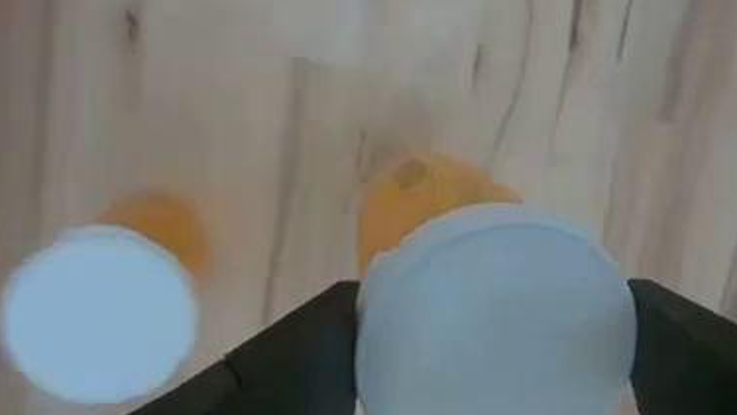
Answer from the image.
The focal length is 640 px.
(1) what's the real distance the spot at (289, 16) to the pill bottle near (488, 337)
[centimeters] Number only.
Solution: 15.9
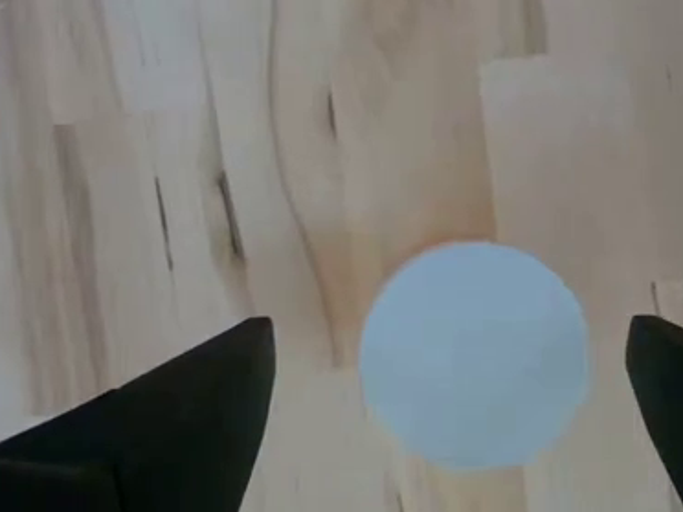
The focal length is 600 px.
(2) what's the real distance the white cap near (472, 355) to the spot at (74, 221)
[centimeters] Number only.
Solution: 13.9
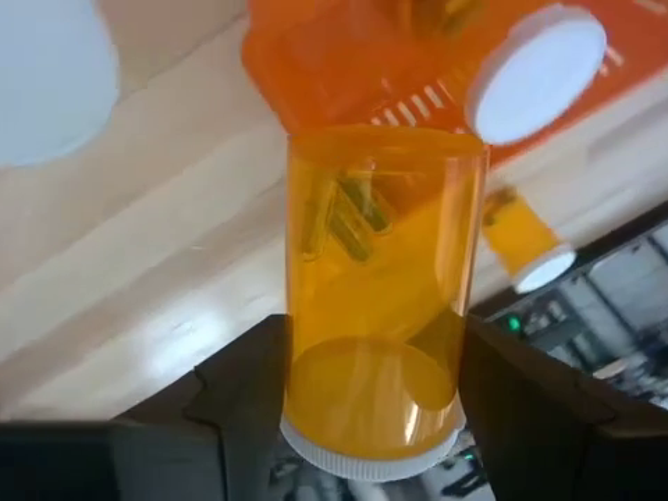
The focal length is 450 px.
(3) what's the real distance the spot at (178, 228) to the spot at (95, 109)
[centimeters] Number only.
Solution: 14.2
